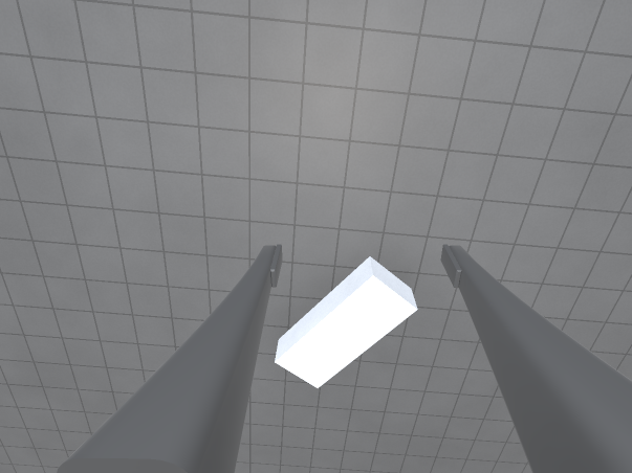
For the jaws to reach the block, they need to travel 0 centimeters left, 6 centimeters down and 3 centimeters forward.
For the fingertips to be even with the spot at pixel (55,440), the arm must advance 4 centimeters.
The TCP, moving up or down in the tool frame to center on the spot at pixel (55,440), needs to go 17 centimeters down.
Relative to the end effector, the spot at pixel (55,440) falls on the left.
To land the fingertips on the spot at pixel (155,154), translate the gripper 9 centimeters left, 2 centimeters up and 4 centimeters forward.
